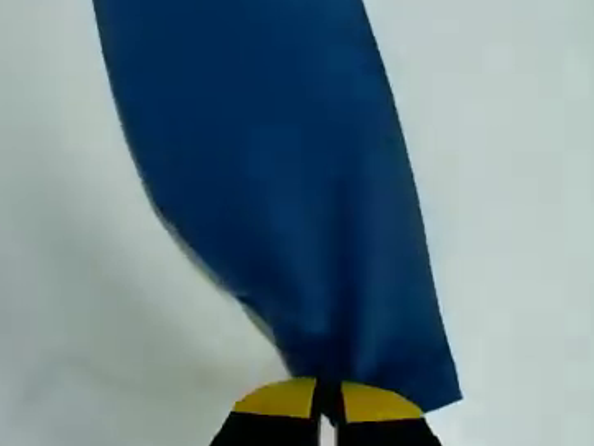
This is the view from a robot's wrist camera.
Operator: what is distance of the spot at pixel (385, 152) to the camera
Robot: About 4.8 inches.
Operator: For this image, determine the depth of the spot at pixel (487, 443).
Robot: That's 6.2 inches.
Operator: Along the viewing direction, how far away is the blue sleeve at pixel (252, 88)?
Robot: Estimated at 4.4 inches.
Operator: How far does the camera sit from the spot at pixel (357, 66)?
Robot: Roughly 4.7 inches from the viewpoint.
